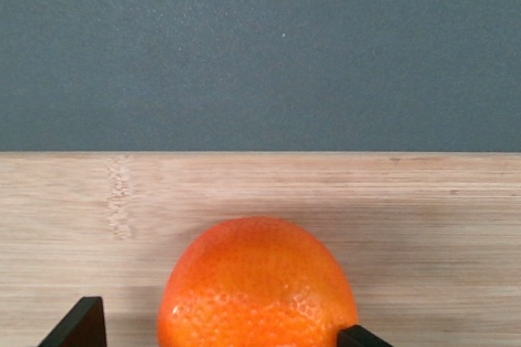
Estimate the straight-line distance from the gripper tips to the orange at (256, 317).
4.3 centimeters in a straight line.
